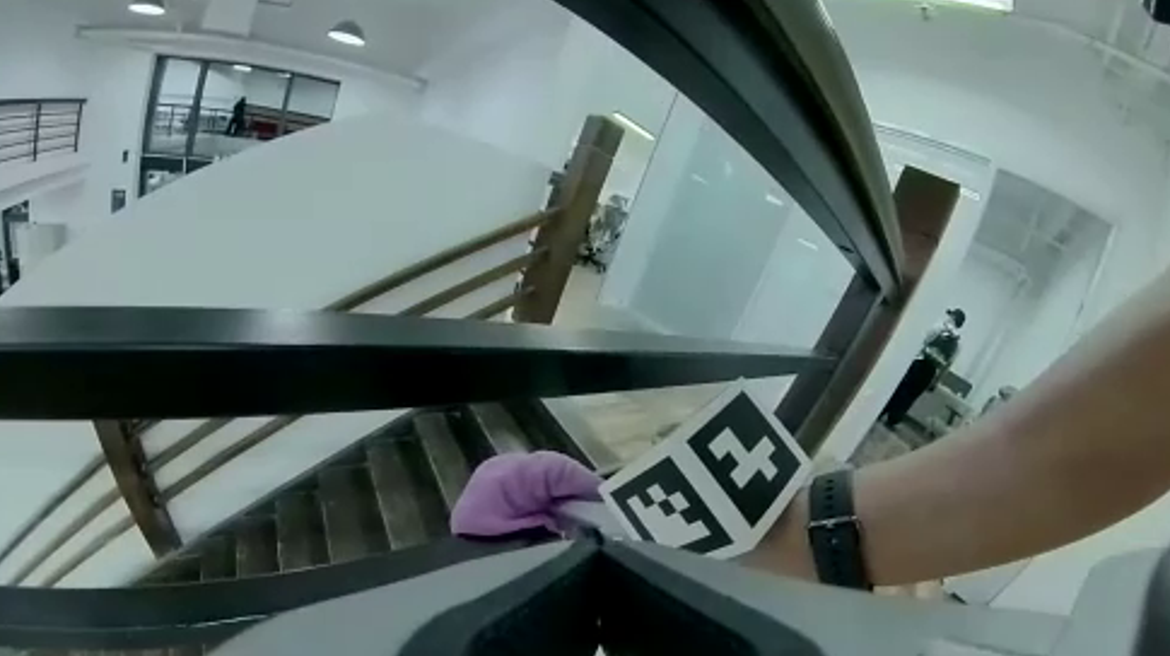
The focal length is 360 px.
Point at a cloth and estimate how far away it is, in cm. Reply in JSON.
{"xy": [507, 495], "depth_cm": 28.7}
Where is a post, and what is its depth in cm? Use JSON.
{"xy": [572, 203], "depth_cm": 160.0}
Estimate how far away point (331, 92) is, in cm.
447.2
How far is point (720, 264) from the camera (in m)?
3.033
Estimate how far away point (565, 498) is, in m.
0.293
